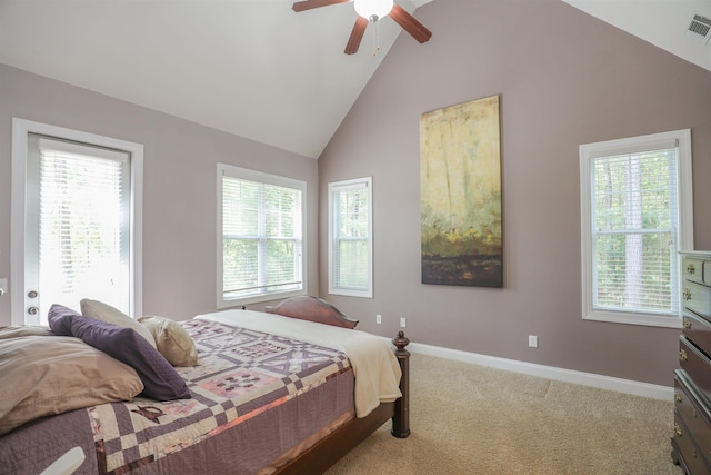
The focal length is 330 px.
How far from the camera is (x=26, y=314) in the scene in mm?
2518

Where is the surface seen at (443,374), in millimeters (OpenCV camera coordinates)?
(908, 1405, 3420)

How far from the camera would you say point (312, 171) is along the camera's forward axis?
5.08 metres

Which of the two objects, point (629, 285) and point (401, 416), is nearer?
point (401, 416)

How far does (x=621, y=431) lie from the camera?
234 centimetres

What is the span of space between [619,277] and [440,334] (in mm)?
1861

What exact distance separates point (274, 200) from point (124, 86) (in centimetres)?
204

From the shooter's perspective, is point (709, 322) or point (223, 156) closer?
point (709, 322)

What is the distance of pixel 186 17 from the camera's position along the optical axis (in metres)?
2.82

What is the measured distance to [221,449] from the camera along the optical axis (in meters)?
1.27

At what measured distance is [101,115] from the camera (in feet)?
9.58

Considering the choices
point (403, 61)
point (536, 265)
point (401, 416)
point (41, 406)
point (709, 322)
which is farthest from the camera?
point (403, 61)

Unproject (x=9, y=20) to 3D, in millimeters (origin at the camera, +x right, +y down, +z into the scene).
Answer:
(-2365, -1481, 2273)

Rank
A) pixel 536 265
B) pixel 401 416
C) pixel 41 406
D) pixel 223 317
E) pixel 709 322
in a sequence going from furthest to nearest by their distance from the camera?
pixel 536 265 > pixel 223 317 > pixel 401 416 > pixel 709 322 > pixel 41 406

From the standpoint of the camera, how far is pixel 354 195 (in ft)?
15.7

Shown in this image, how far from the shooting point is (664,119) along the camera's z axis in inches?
111

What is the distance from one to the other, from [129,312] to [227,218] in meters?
1.40

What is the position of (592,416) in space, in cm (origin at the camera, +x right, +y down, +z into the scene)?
(182, 137, 255)

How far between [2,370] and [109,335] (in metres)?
0.32

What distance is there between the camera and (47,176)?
8.68 ft

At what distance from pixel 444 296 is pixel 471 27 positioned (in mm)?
3088

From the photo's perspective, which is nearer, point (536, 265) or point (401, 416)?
point (401, 416)

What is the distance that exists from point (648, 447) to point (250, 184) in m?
4.34
